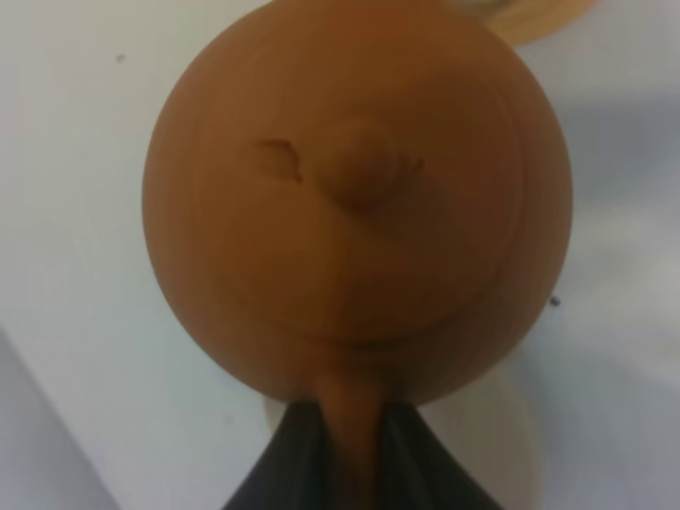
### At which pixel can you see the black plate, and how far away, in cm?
Not in frame

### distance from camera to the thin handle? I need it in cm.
Approx. 9.7 cm

